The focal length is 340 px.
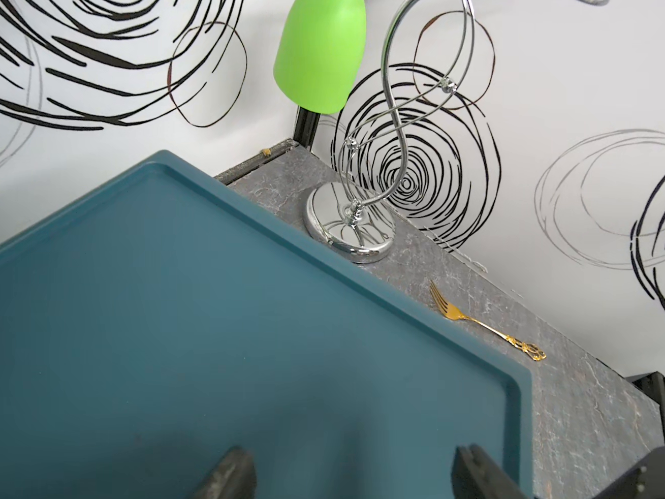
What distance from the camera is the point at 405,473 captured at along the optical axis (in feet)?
0.371

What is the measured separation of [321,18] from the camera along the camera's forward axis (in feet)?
1.013

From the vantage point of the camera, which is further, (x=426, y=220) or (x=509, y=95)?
(x=426, y=220)

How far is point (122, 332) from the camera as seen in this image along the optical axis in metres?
0.123

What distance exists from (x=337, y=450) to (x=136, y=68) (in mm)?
394

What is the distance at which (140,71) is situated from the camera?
1.209 ft

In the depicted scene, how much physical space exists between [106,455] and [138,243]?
7.4 cm

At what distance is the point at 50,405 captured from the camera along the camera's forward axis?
10.5cm

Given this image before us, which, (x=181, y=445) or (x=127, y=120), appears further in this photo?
(x=127, y=120)

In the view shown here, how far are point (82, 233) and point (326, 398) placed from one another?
11.3 cm

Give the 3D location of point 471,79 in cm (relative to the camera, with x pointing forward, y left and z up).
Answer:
(49.3, -20.2, 23.0)

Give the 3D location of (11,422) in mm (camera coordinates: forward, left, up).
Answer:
(101, 91, -47)

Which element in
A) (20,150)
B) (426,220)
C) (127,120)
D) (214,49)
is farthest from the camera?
(426,220)

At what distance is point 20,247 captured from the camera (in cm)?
13.2

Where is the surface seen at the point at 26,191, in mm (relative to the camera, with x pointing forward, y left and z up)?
(335, 280, 49)

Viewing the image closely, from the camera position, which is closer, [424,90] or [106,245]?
[106,245]

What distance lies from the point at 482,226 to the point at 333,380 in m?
0.529

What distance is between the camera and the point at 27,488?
9.3 cm

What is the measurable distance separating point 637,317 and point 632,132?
0.903 feet

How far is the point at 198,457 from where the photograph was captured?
104 millimetres

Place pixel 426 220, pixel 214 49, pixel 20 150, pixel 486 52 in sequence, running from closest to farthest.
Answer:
pixel 20 150, pixel 214 49, pixel 486 52, pixel 426 220

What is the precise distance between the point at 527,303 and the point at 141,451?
64.1cm

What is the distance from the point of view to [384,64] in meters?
0.377
